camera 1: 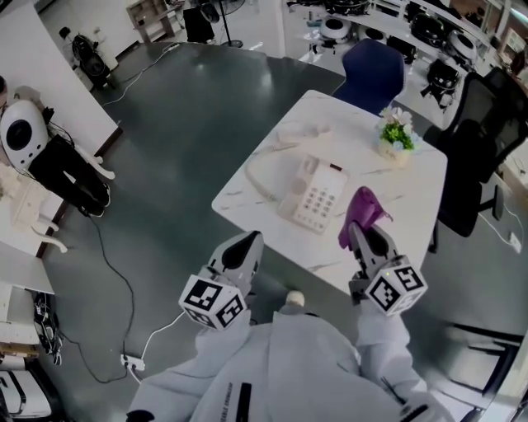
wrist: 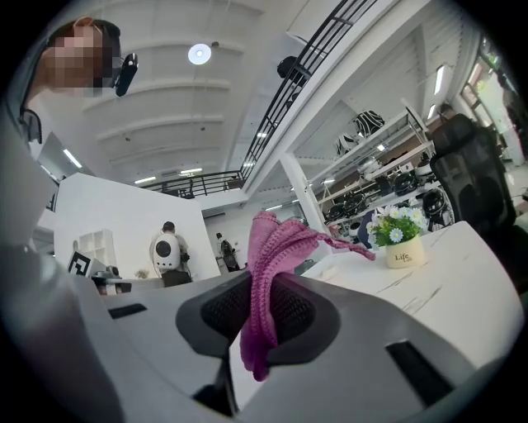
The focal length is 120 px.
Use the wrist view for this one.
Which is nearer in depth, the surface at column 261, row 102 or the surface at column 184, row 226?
surface at column 184, row 226

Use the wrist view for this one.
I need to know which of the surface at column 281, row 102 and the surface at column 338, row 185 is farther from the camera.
surface at column 338, row 185

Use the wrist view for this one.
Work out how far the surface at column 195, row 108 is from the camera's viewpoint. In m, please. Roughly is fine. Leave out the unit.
3.9

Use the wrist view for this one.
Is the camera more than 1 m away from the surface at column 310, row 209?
Yes.

